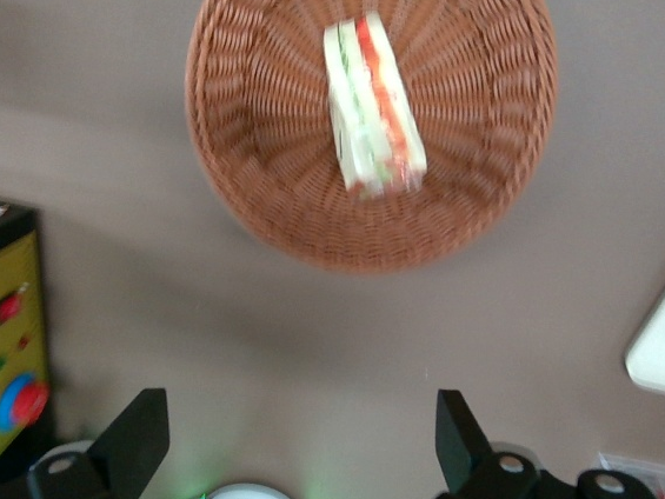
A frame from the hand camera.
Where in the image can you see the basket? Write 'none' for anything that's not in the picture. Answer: (243, 138)
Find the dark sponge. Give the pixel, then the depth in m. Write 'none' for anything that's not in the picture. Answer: none
